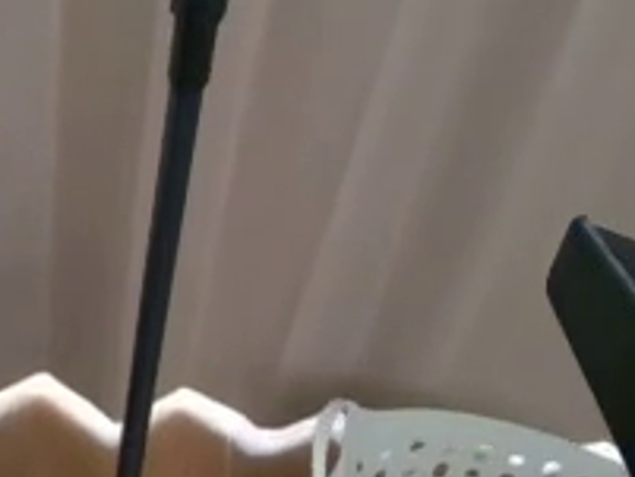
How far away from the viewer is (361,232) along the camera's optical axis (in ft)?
4.01

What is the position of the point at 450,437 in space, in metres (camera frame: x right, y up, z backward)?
(0.134, -0.211, -1.099)

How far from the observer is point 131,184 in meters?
1.16

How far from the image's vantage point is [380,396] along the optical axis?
1409 millimetres

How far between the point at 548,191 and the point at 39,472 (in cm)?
71.7

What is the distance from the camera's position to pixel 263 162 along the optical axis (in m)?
1.15

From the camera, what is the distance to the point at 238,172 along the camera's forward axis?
116.2cm

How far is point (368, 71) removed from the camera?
3.571 feet

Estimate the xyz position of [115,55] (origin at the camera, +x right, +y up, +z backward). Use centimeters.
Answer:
(-21.2, 19.1, -106.1)

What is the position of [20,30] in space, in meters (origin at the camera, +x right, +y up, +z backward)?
(-0.308, 0.217, -1.035)

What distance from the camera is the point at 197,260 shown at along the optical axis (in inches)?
48.91

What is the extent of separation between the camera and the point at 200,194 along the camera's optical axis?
1.18 meters

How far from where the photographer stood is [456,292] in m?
1.29
